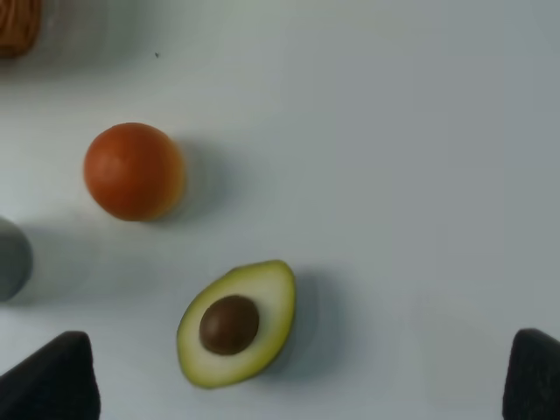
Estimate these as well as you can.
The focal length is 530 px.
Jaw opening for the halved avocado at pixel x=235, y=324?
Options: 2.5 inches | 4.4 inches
2.5 inches
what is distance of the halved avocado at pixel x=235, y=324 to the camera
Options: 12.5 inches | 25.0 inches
12.5 inches
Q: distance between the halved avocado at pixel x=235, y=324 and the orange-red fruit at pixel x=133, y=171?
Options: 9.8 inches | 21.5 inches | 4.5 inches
4.5 inches
